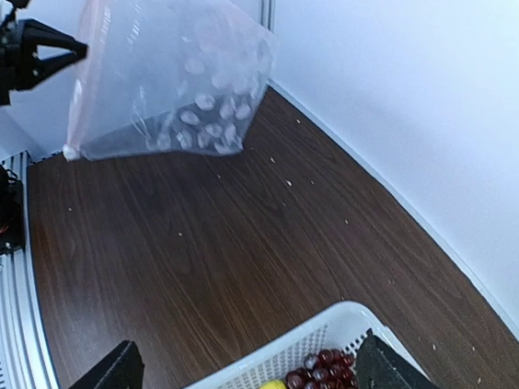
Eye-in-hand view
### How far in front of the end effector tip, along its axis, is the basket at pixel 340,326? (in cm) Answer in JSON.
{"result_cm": 19.5}

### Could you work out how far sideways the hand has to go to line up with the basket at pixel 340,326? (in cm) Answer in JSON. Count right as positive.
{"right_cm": 11.6}

